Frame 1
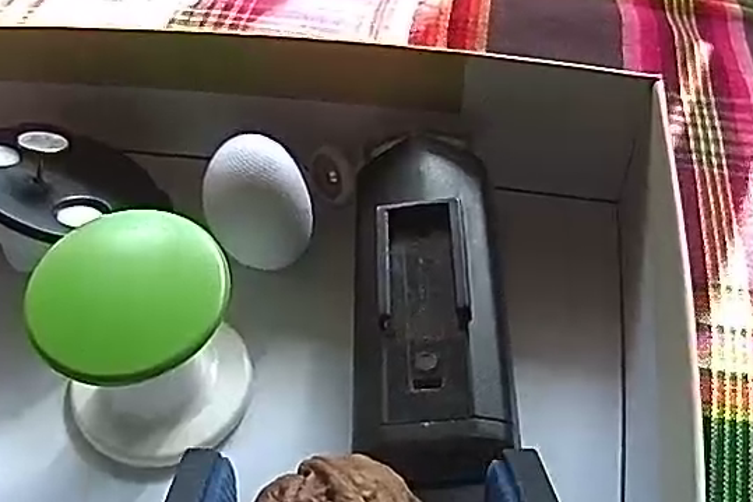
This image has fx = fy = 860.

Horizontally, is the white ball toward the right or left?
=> left
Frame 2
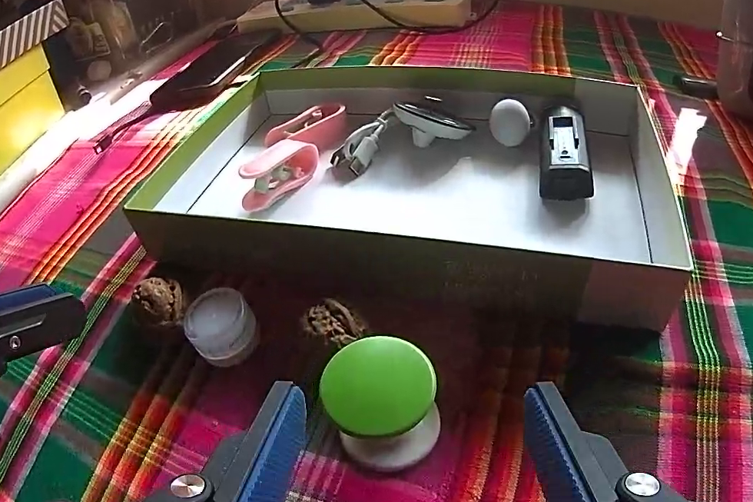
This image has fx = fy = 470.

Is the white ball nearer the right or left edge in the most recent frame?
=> right
